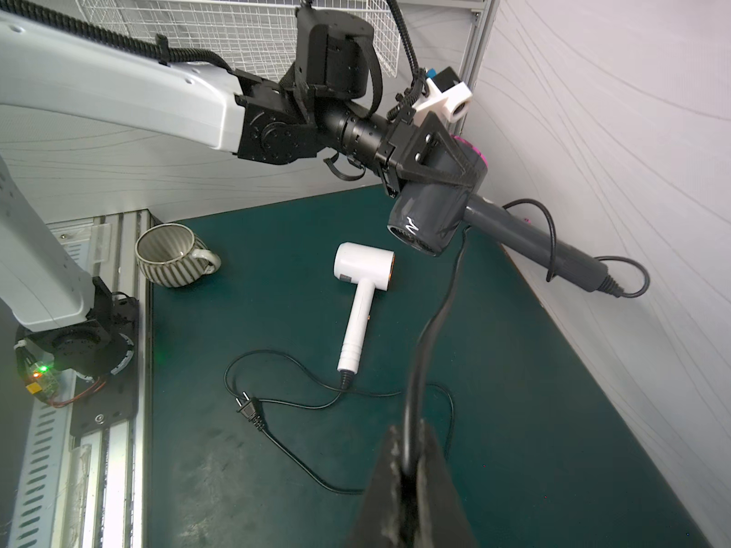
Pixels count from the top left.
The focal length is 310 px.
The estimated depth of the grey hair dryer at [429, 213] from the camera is 285 millimetres.
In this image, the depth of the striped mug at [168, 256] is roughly 616 millimetres.
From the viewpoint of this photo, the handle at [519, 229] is 292 millimetres away.
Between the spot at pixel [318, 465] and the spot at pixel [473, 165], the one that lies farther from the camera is the spot at pixel [318, 465].
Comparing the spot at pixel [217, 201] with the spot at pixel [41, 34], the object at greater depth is the spot at pixel [217, 201].
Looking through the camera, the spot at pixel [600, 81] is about 443 millimetres away.
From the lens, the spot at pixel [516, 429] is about 513 millimetres away.
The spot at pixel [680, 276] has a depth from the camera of 403 millimetres.
